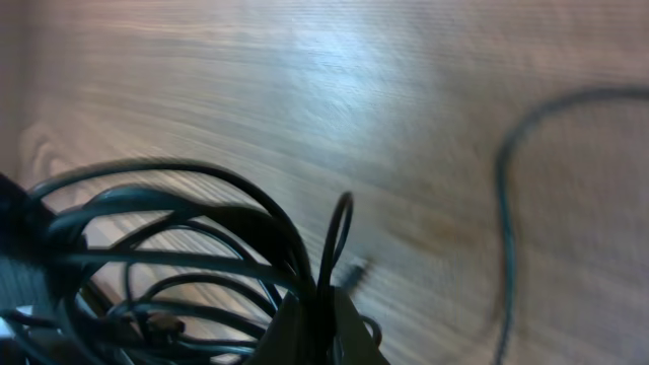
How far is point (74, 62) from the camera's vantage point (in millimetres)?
510

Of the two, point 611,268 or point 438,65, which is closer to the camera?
point 611,268

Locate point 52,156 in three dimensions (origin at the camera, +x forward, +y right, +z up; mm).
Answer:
(577, -477, 44)

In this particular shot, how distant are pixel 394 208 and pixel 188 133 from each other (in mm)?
230

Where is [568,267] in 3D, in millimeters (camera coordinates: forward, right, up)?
(154, 117, -40)

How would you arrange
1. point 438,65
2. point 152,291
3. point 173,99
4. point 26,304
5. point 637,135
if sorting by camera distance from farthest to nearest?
1. point 152,291
2. point 173,99
3. point 438,65
4. point 637,135
5. point 26,304

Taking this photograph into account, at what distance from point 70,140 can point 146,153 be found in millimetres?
247

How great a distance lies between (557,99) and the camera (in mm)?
155

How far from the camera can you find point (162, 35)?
357mm

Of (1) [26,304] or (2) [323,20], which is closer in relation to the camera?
(1) [26,304]

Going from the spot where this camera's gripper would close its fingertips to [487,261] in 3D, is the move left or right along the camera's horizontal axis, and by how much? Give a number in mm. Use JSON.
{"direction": "right", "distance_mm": 89}

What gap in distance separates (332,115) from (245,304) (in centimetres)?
17.9

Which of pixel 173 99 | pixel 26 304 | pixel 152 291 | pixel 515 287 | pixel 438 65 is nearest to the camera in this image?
pixel 26 304

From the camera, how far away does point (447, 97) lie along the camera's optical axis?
18.5 cm

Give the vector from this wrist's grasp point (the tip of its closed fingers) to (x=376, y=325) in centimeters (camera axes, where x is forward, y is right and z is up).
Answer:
(11.8, 3.6, -5.9)

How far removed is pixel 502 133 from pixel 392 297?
0.379 feet

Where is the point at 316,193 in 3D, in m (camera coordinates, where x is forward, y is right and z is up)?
(0.239, -0.003, -0.008)

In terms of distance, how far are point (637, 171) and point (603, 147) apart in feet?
0.051

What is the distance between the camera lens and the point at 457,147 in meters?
0.182

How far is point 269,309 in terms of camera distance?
0.270 m

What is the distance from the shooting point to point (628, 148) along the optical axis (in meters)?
0.141

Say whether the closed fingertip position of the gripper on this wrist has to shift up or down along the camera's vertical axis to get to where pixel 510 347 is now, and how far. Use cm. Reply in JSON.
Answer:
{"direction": "down", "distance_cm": 5.1}

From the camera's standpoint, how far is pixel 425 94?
0.192m

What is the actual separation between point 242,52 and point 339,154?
5.28 inches

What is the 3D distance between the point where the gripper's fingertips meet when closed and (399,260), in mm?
119

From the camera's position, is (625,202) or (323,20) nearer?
(625,202)

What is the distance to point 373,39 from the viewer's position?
211 mm
